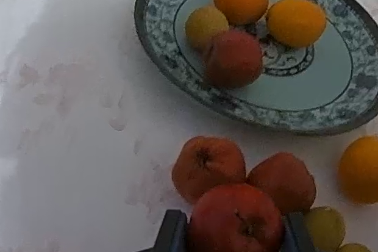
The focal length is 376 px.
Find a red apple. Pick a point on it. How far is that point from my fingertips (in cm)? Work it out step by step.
Where the fingertips would meet: pixel (229, 222), depth ≈ 13.1 cm
Red apple: pixel (237, 238), depth ≈ 10.4 cm
Forward = object depth − fingertip depth = 10.4 − 13.1 = -2.7 cm
Right of the fingertips ≈ 0.2 cm
Down from the fingertips ≈ -0.2 cm
Distance = √(forward² + right² + down²) = √((-2.7)² + 0.2² + (-0.2)²) = 2.7 cm
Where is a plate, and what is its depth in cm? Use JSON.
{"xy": [359, 100], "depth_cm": 22.1}
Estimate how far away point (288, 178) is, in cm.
15.7
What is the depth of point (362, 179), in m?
0.176
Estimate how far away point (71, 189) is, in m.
0.160
